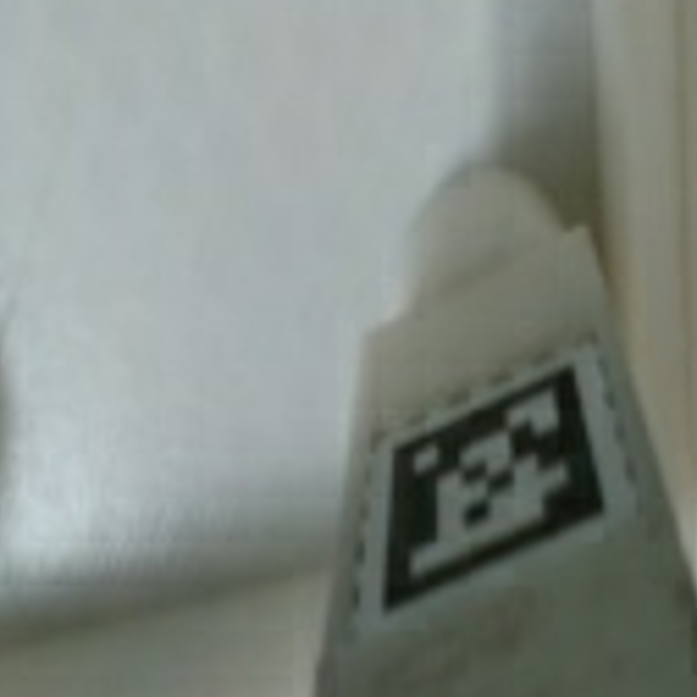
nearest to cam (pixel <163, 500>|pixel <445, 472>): Pixel <445, 472>.
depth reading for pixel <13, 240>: 5.8in.
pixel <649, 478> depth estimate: 3.0in.
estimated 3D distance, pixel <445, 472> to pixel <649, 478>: 0.9in.
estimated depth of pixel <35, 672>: 6.1in.
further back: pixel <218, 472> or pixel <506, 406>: Pixel <218, 472>.
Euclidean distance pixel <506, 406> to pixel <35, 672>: 3.8in.
